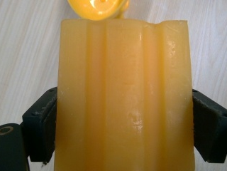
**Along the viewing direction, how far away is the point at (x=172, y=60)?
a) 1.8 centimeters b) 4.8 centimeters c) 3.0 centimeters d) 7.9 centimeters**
d) 7.9 centimeters

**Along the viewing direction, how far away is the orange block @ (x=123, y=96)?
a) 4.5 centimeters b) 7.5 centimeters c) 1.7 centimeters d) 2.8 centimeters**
b) 7.5 centimeters

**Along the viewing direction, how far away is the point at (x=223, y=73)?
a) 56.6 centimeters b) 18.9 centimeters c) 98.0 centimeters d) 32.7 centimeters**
b) 18.9 centimeters

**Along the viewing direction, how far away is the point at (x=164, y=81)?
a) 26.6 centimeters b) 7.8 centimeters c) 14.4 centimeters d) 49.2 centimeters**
b) 7.8 centimeters

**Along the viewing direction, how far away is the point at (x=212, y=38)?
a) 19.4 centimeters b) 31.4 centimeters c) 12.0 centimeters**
a) 19.4 centimeters

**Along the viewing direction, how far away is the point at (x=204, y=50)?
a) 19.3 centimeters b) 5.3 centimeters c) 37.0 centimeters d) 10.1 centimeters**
a) 19.3 centimeters

